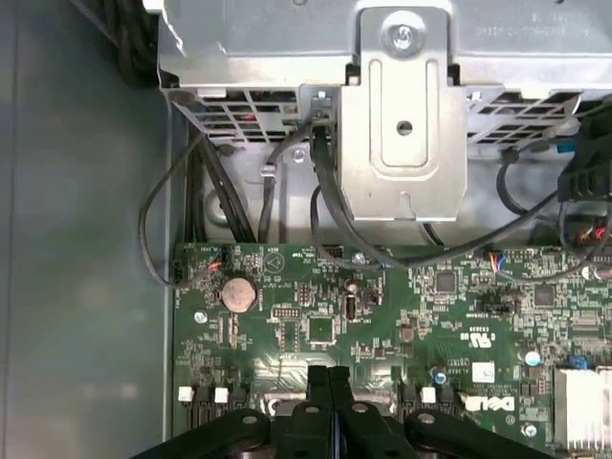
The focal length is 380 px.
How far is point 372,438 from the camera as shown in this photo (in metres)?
0.092

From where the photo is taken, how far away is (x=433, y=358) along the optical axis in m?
0.223

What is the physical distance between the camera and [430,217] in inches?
5.68

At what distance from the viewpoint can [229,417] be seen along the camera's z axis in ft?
0.351

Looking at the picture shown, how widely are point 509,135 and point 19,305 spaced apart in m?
0.235

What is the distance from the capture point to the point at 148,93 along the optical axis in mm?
195

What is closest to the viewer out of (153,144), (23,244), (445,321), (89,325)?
(23,244)

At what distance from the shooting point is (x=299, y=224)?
24.1cm

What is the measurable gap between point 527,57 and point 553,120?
55 mm

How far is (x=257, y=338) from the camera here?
22.6cm

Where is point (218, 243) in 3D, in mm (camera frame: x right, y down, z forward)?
(-51, 6, 227)

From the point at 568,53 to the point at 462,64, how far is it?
0.133 feet

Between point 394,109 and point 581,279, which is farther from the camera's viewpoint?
point 581,279

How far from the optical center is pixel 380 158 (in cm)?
14.5

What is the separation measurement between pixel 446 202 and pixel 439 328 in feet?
0.352

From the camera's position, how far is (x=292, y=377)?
22.5 centimetres

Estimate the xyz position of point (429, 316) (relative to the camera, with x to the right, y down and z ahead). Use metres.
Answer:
(0.074, 0.049, 0.224)

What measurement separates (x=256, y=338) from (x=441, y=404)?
0.110m

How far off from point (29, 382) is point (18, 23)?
102 millimetres

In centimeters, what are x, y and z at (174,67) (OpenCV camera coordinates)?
(-5.1, -6.6, 15.0)

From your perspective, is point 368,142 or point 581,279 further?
point 581,279

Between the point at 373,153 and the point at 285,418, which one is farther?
the point at 373,153

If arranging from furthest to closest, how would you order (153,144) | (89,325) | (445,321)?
1. (445,321)
2. (153,144)
3. (89,325)
